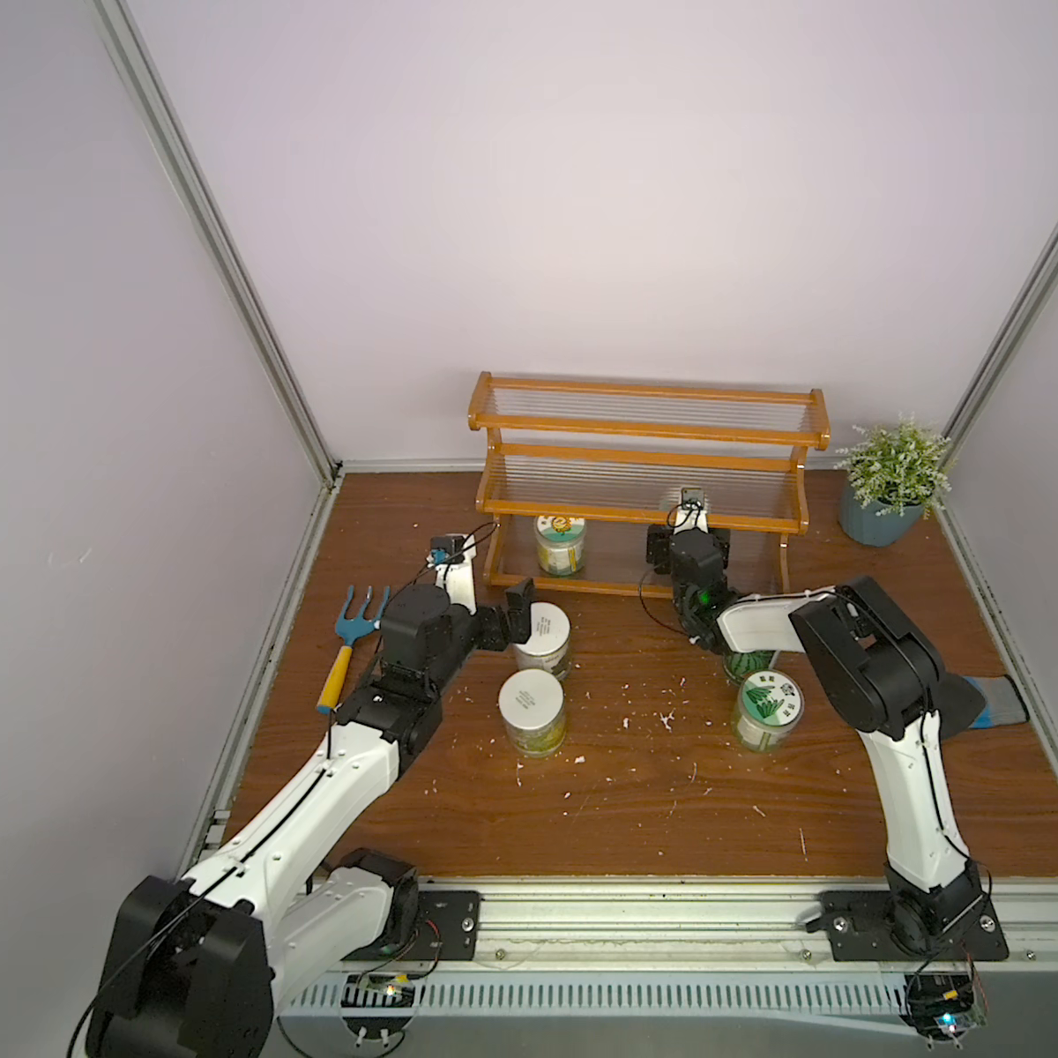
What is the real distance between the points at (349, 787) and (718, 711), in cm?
54.7
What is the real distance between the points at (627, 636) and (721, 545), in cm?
20.8
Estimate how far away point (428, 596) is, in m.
0.642
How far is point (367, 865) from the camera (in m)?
0.659
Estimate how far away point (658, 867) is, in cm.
79.7
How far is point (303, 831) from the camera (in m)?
0.479
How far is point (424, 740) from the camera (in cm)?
62.5
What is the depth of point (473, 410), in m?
0.881
